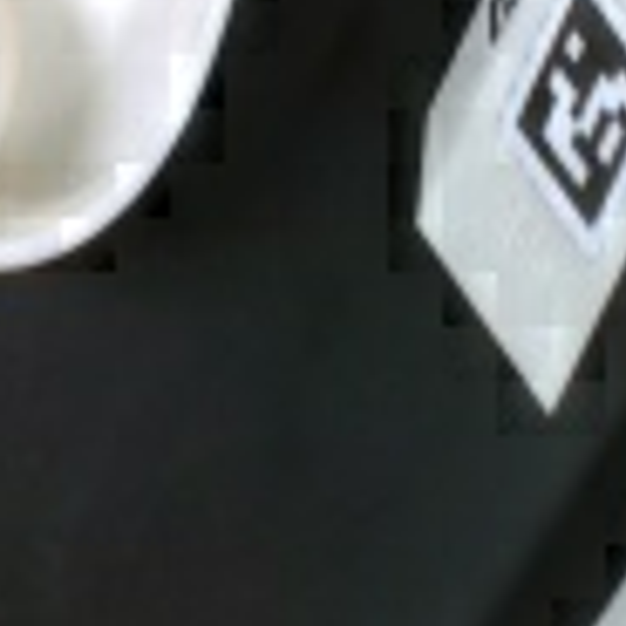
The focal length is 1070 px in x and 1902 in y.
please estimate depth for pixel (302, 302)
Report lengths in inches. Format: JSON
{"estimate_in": 9.6}
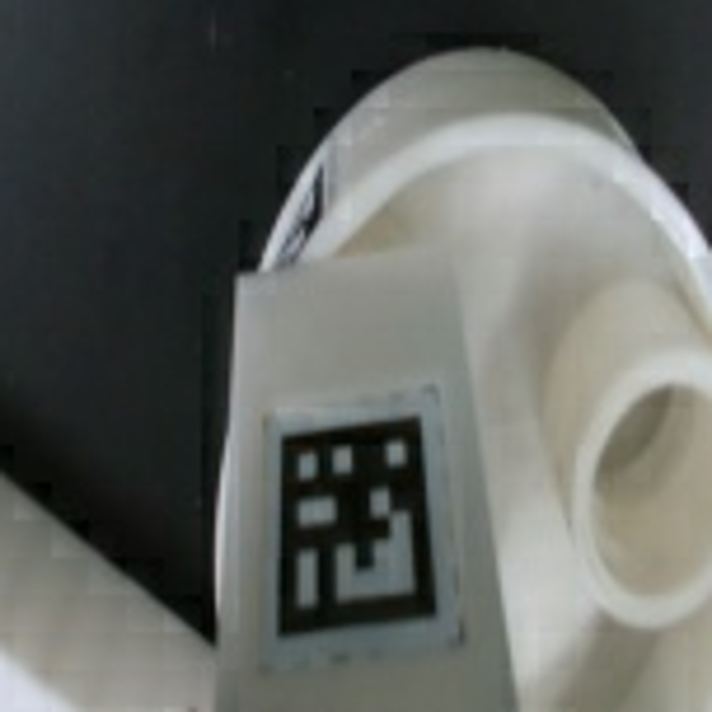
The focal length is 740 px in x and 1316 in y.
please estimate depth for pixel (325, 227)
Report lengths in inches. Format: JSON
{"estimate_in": 4.7}
